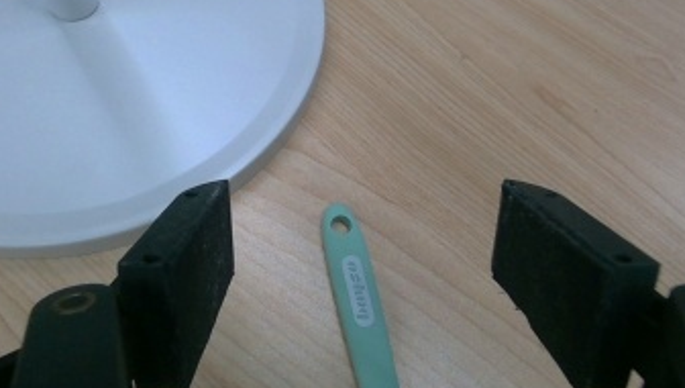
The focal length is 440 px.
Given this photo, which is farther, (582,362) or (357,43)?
(357,43)

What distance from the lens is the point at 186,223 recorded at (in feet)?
0.26

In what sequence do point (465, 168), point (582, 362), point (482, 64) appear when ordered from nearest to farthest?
point (582, 362) → point (465, 168) → point (482, 64)

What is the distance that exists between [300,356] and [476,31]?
16.9 cm

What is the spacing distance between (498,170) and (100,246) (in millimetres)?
156

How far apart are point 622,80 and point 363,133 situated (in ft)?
0.44

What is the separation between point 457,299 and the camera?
0.541 feet

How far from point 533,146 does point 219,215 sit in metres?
0.15

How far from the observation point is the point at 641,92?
21.4 cm

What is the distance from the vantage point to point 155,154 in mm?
161

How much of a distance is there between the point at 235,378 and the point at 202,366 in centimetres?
1.1

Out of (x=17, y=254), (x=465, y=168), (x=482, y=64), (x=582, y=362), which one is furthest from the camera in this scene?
(x=482, y=64)

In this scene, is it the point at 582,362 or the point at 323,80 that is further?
the point at 323,80

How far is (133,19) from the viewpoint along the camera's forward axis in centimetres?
18.1

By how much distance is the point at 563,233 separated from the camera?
7.8 centimetres

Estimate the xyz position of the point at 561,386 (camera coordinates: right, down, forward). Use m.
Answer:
(0.076, 0.067, 0.158)

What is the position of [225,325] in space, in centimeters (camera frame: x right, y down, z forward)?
(-4.0, 4.5, 15.1)

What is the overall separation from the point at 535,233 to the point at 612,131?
5.88 inches

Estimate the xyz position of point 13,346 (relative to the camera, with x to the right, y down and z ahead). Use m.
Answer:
(-0.106, 0.049, 0.139)

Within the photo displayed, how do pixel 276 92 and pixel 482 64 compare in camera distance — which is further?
pixel 482 64

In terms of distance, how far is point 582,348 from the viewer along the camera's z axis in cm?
7.5

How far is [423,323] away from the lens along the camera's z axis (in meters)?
0.16

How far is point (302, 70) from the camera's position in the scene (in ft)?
0.60
